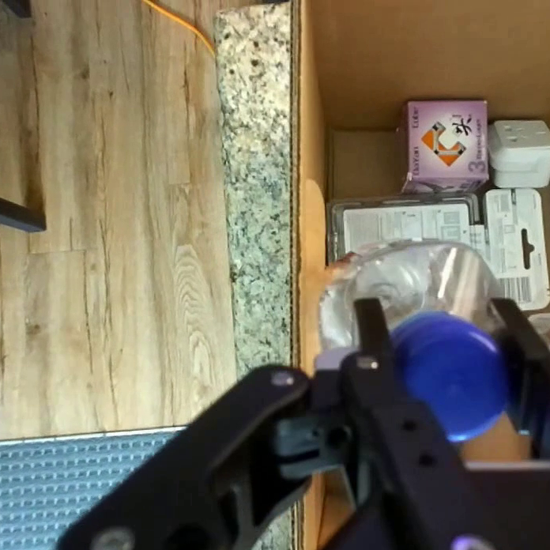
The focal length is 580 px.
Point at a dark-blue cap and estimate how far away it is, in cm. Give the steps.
Position in the image: (448, 358)
Endpoints: (410, 318), (496, 419)
Size in pixels = sqrt((496 - 410)^2 + (419 - 318)^2) = 133 px
True size ≈ 3.4 cm
Distance from the camera = focal length * true size / size in pixels = 580 * 3.4 / 133 = 14.8 cm
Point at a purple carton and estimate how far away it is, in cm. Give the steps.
Position in the image: (445, 125)
Endpoints: (443, 100), (444, 191)
Size in pixels = sqrt((444 - 443)^2 + (191 - 100)^2) = 91 px
True size ≈ 6.9 cm
Distance from the camera = focal length * true size / size in pixels = 580 * 6.9 / 91 = 44.0 cm
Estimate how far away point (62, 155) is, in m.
1.417
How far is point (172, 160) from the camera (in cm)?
140.9
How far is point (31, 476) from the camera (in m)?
1.350
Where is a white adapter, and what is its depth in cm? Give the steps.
Position in the image: (522, 143)
Endpoints: (523, 120), (523, 186)
Size in pixels = 186 - 120 = 66 px
True size ≈ 5.6 cm
Distance from the camera = focal length * true size / size in pixels = 580 * 5.6 / 66 = 49.2 cm
